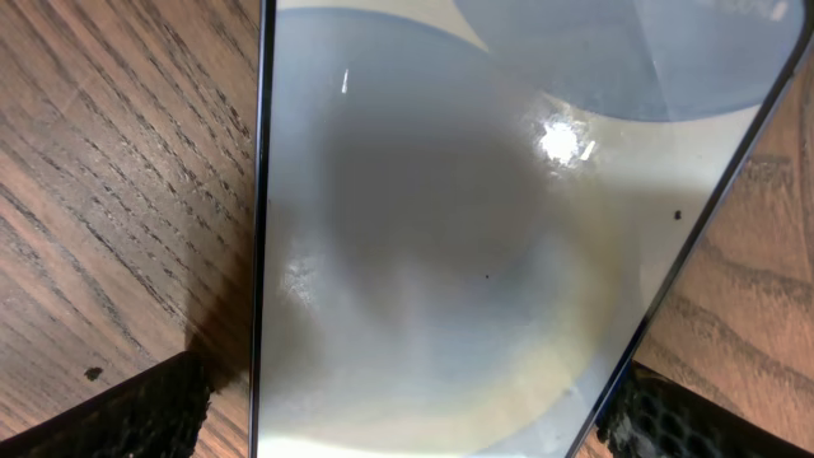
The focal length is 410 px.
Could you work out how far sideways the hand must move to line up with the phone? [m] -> 0.018 m right
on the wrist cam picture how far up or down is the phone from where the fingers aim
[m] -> 0.054 m up
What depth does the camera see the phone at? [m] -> 0.073 m
